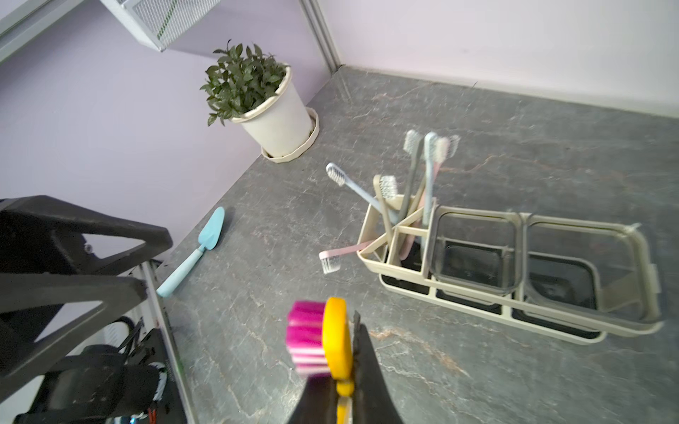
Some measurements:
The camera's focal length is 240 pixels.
Question: If you measured straight from the point at (82,249) to the point at (353,370) with a ruler, what would you get?
Answer: 18.1 cm

Question: Estimate depth: the point at (82,249).
Answer: 14.7 cm

Question: Which one's nearer, the point at (313,144) or the point at (565,350)?
Answer: the point at (565,350)

